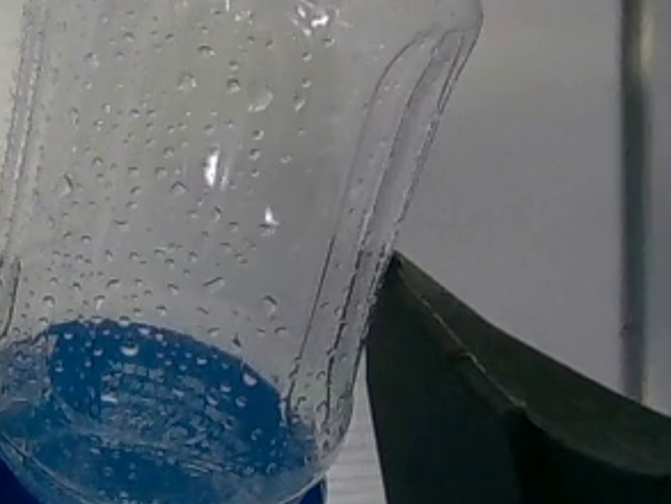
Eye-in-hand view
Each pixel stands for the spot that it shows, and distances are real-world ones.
What distance is there between the spot at <427, 250> and the spot at <479, 282>? No need to be exact.
Answer: 18 mm
depth check: the spot at <120, 74> beyond the spot at <450, 239>?
1. No
2. Yes
Answer: 1
Depth reading at the spot at <479, 282>?
1. 263 mm
2. 121 mm
3. 570 mm
Answer: 1
